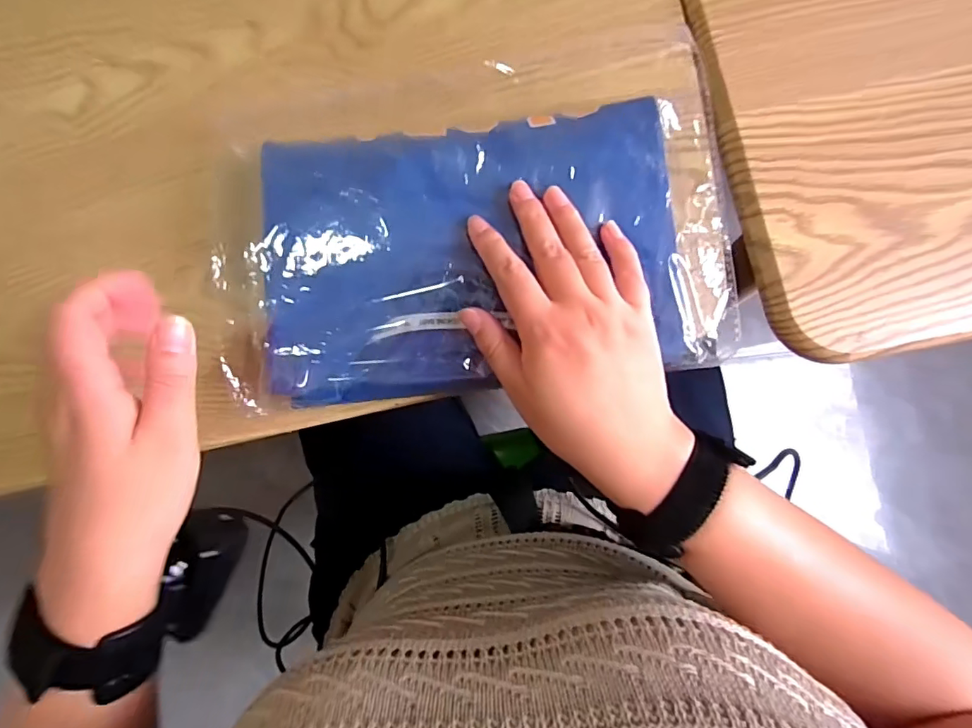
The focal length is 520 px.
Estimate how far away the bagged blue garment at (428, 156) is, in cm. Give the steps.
Opposite edges: (210, 262), (725, 209)
Physical span ~ 32.1 cm
Apparent span = sqrt((725 - 210)**2 + (262 - 209)**2) = 518 px
Depth = focal length * physical span / apparent span = 520 * 32.1 / 518 = 32.2 cm
